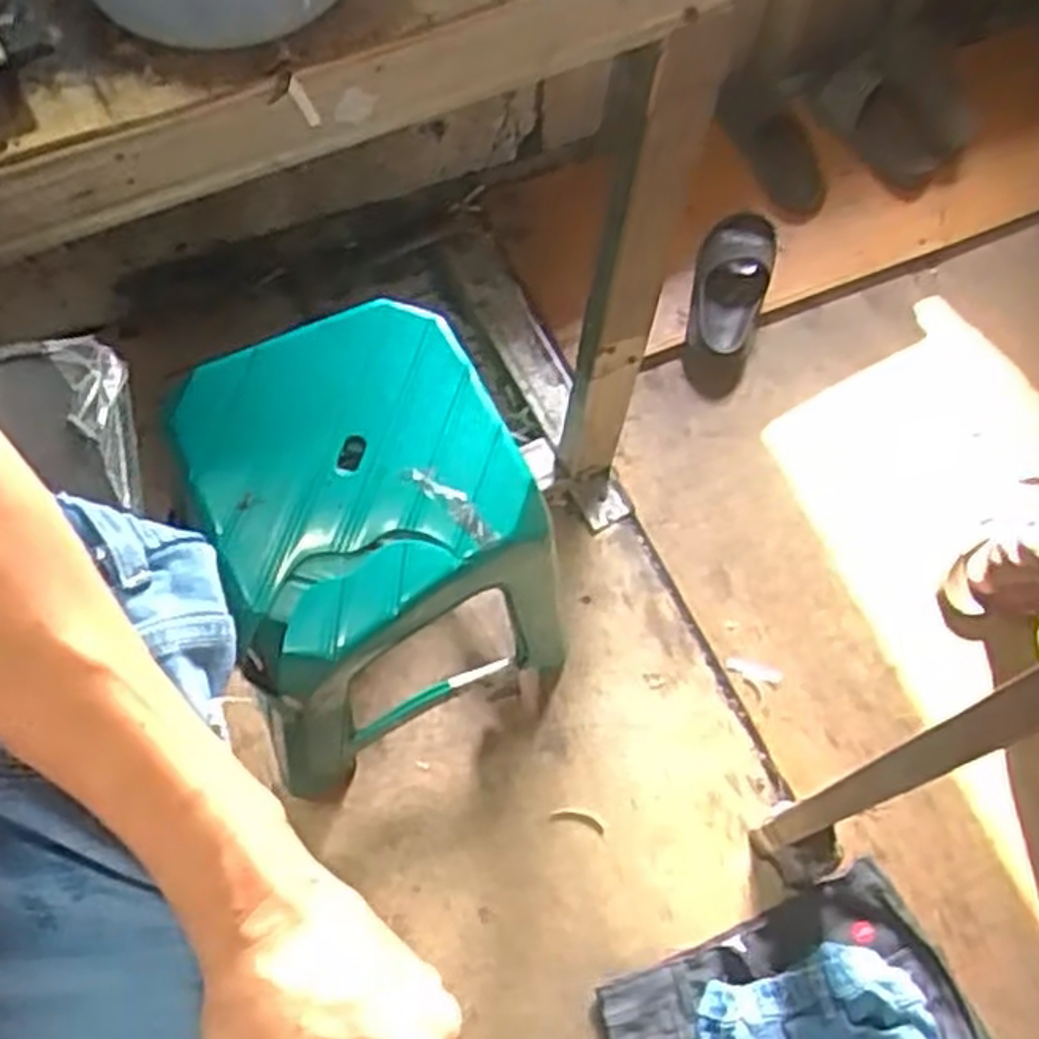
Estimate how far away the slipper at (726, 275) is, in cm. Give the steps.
Edge pixels: (748, 211), (712, 355)
Actual span across the line of sight ~ 21.3 cm
Span in pixels = sqrt((748 - 712)**2 + (355 - 211)**2) = 148 px
Focal length ~ 1030 px
Depth = focal length * actual span / span in pixels = 1030 * 21.3 / 148 = 148.2 cm
